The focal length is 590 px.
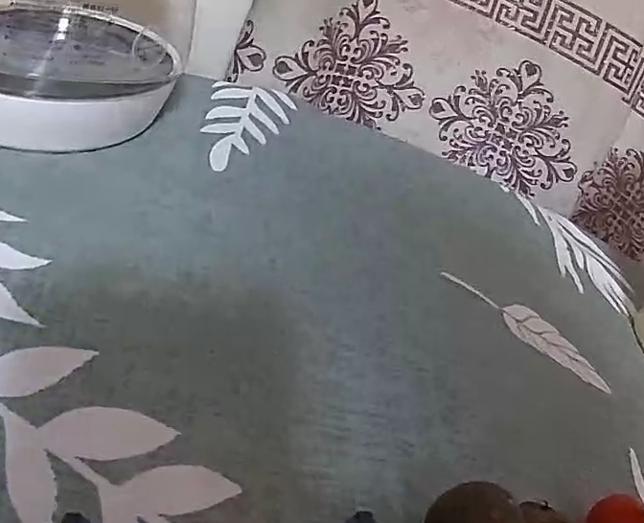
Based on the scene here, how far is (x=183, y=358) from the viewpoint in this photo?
7.31 inches

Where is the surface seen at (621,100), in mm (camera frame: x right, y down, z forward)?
(280, -159, 484)

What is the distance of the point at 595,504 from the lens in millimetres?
199

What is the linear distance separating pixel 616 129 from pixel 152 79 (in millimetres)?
428

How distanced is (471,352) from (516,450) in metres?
0.054

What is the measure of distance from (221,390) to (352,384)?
2.05 inches

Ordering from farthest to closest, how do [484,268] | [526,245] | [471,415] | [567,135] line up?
[567,135], [526,245], [484,268], [471,415]

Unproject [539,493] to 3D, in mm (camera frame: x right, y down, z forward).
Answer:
(88, 85, 206)

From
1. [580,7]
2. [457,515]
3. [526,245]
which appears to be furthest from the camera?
[580,7]

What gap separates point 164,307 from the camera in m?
0.203

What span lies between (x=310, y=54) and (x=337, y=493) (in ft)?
1.168

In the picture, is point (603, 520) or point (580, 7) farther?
point (580, 7)

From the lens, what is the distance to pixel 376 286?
0.888 ft

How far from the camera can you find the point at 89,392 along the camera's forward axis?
15.9 centimetres

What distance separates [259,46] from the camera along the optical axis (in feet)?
1.416

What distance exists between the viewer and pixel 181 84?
0.386m

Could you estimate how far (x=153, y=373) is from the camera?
0.577 ft

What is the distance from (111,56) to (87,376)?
181 mm

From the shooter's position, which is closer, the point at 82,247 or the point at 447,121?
the point at 82,247

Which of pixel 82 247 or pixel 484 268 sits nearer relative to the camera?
pixel 82 247

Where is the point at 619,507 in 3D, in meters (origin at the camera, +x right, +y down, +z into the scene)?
(0.117, 0.084, 0.189)

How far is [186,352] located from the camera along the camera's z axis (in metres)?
0.189

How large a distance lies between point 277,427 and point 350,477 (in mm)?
28
